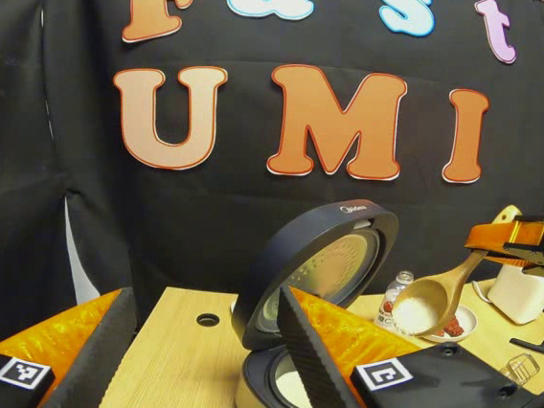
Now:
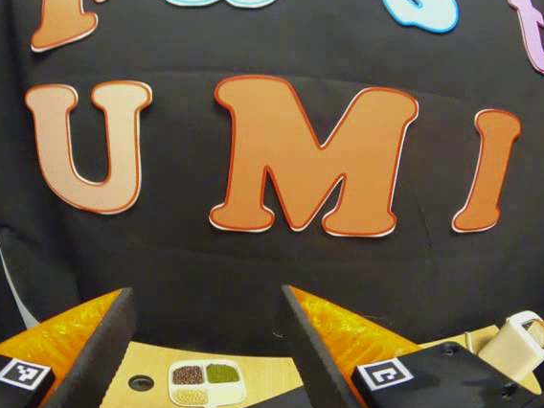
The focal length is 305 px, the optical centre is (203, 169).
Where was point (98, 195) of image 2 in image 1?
[175, 154]
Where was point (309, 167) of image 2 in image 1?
[336, 126]
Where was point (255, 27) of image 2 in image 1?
[296, 32]
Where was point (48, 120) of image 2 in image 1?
[135, 95]
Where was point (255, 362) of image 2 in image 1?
hidden
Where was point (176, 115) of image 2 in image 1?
[243, 90]
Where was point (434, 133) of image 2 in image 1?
[419, 105]
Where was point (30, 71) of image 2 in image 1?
[116, 58]
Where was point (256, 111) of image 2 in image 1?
[299, 88]
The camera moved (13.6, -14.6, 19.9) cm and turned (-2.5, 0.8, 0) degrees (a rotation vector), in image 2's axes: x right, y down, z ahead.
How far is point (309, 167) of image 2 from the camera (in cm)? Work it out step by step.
Same point in image 1: (336, 126)
Lens distortion: too large to triangulate
Depth by eye ≈ 49.8 cm
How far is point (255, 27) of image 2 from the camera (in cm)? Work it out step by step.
Same point in image 1: (296, 32)
Lens distortion: too large to triangulate
Depth by eye ≈ 46.9 cm
